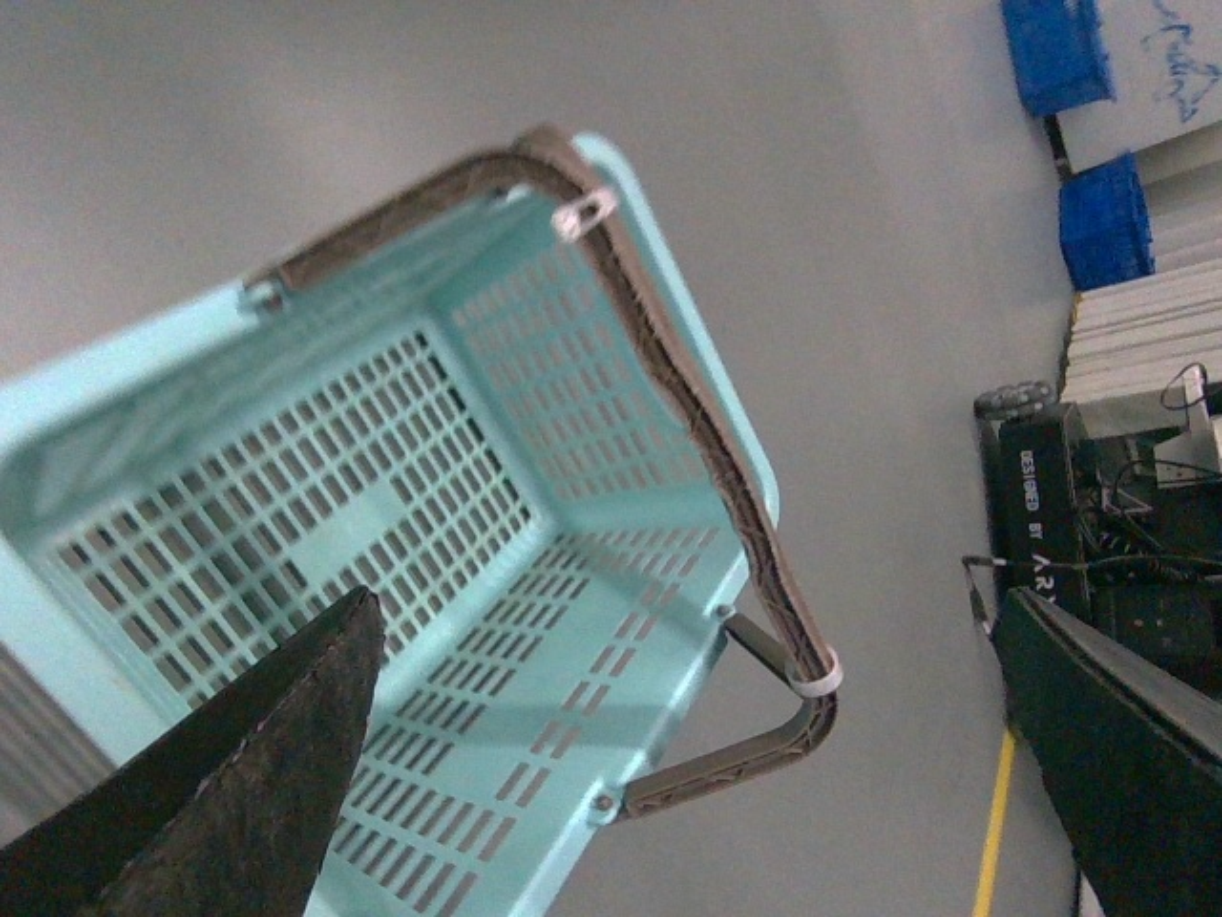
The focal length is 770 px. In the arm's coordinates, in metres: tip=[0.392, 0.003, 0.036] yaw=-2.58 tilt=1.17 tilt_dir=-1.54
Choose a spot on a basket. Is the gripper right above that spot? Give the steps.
Basket: at (117, 390)
Spot straight below the gripper: (78, 695)
Error right in the picture ≈ -0.018 m (as if seen from straight overhead; perspective puts the point's pixel right of the landing spot)
Error up in the picture ≈ 0.092 m
Picture right, in the arm's axes = (cos(yaw), sin(yaw)) = (cos(-2.58), sin(-2.58)) = (-0.846, -0.533)
Picture up, in the arm's axes = (-sin(yaw), cos(yaw)) = (0.533, -0.846)
Move = error right × picture right + error up × picture up = -0.018 × (-0.846, -0.533) + 0.092 × (0.533, -0.846) = (0.064, -0.068) m
Goal = tip + move = (0.392, 0.003) + (0.064, -0.068) = (0.456, -0.065) m
Distance to move = √(0.064² + (-0.068)²) = 0.093 m
Lined up (within 0.02 m)? 0.093 ≥ 0.02, so no
